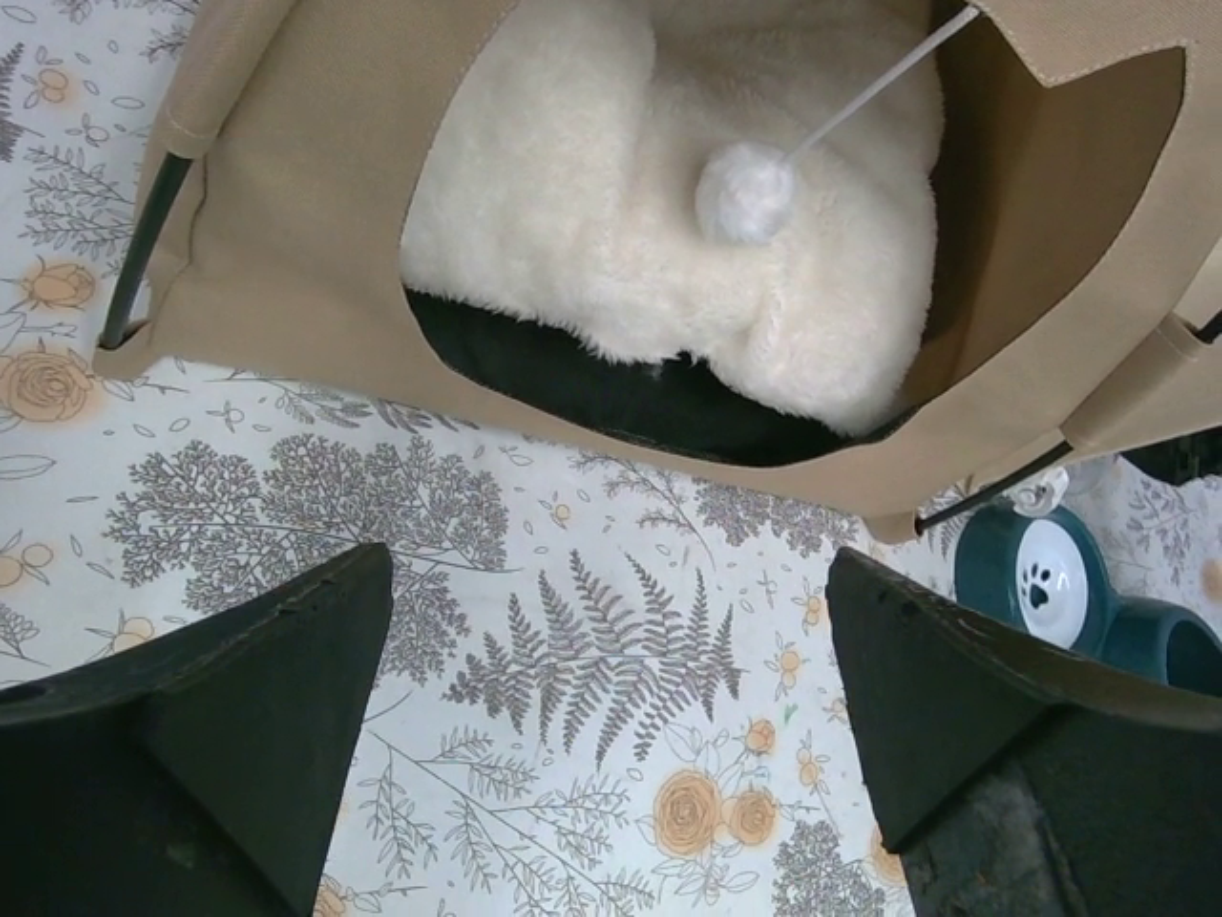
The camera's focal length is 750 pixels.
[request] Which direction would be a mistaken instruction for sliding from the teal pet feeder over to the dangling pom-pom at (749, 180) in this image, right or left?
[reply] right
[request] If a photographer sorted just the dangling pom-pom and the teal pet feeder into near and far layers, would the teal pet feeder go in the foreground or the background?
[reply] the background
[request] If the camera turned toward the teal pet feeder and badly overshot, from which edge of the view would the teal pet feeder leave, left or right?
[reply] left
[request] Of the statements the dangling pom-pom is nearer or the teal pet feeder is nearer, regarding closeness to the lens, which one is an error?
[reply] the teal pet feeder is nearer
